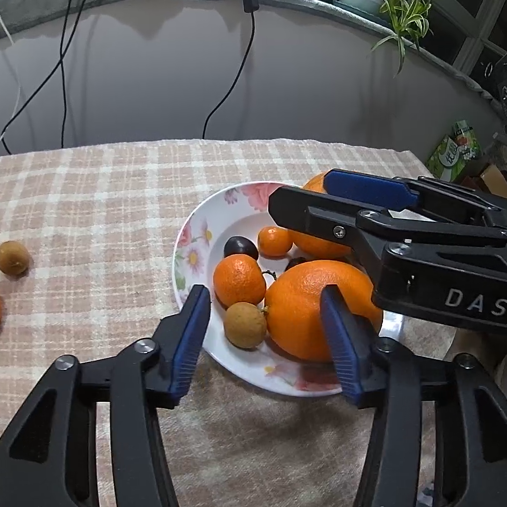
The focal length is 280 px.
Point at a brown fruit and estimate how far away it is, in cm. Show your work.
Pixel: (244, 323)
Opposite edges: (223, 325), (266, 325)
Apparent size = 266 - 223 = 43 px
Real size: about 2.4 cm
Distance from the camera = focal length * real size / apparent size = 280 * 2.4 / 43 = 15.6 cm
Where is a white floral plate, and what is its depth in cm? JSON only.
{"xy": [239, 209], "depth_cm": 23.1}
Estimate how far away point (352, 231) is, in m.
0.100
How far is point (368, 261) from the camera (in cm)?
8.7
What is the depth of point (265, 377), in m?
0.141
